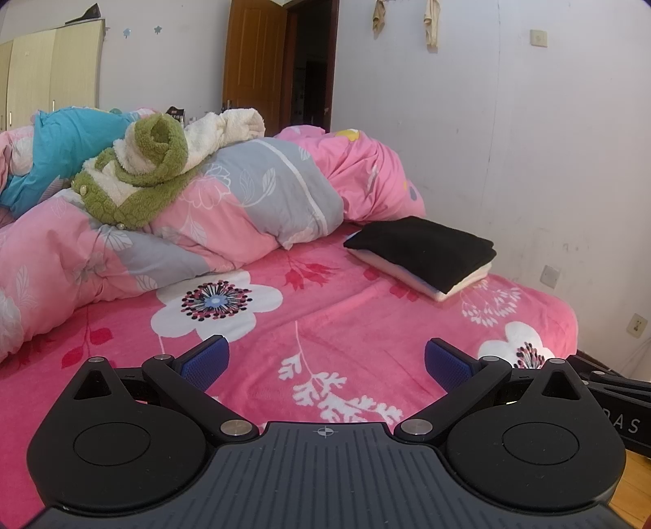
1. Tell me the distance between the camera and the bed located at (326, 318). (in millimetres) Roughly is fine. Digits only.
510
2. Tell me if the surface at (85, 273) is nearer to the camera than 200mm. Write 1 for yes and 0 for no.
0
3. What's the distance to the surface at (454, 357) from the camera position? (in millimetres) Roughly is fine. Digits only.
114
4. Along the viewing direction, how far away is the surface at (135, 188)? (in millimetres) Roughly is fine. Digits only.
442
